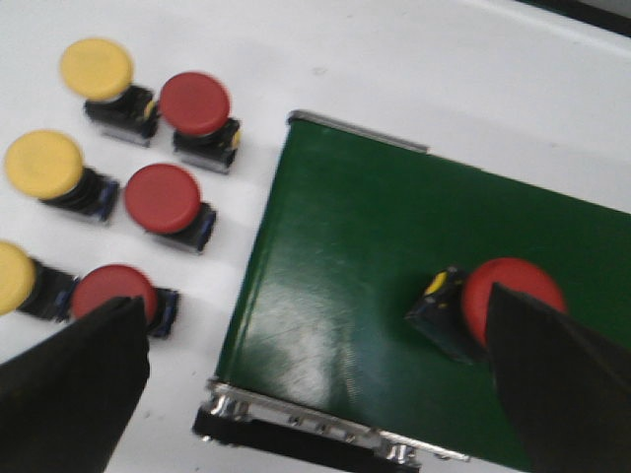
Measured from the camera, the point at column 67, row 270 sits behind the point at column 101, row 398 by 22 cm.
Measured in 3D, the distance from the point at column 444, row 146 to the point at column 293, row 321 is 18 cm.
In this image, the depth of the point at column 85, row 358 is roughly 8 cm.
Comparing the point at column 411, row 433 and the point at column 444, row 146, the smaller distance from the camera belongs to the point at column 411, row 433.
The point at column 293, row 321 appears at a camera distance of 24 cm.
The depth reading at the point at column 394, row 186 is 27 cm.
